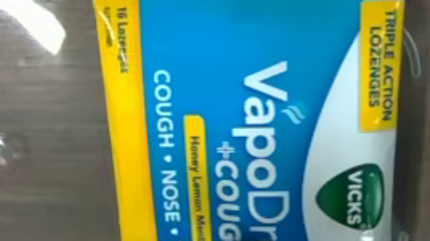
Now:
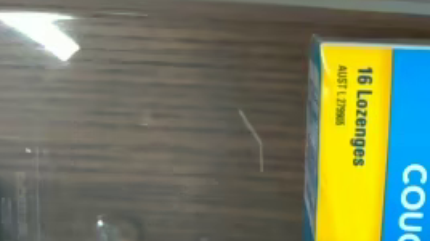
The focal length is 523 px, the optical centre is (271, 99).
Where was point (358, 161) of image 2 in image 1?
[123, 70]
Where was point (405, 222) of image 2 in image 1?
[160, 110]
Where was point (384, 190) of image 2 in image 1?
[142, 88]
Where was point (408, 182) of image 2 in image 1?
[158, 82]
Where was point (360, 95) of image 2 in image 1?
[120, 25]
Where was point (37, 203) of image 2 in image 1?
out of view
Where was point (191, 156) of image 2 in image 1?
[58, 87]
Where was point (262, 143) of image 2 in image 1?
hidden
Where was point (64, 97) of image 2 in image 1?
out of view
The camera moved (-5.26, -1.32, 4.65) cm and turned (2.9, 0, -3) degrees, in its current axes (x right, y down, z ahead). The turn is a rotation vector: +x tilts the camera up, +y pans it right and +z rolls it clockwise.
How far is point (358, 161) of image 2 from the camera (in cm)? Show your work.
Same point in image 1: (123, 70)
Lens distortion: small
With the camera's turn undone = (123, 70) rotated by (-2.9, 0, 3) degrees = (124, 89)
Parallax in x = 124 − 358 = -234 px
Pixels from centre = 124 − 271 = -147 px
Depth = (focal length × move right − pixels from centre × move ahead) / parallax = (523 × (-5.26) − (-147) × 4.65) / (-234) = (-2750.98 − (-683.55)) / (-234) = -2067.43 / (-234) = 8.8 cm
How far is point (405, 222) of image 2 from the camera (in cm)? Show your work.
Same point in image 1: (160, 110)
Lens distortion: small
With the camera's turn undone = (160, 110) rotated by (-2.9, 0, 3) degrees = (159, 131)
Parallax in x = 159 − 405 = -246 px
Pixels from centre = 159 − 271 = -112 px
Depth = (focal length × move right − pixels from centre × move ahead) / parallax = (523 × (-5.26) − (-112) × 4.65) / (-246) = (-2750.98 − (-520.8)) / (-246) = -2230.18 / (-246) = 9.1 cm
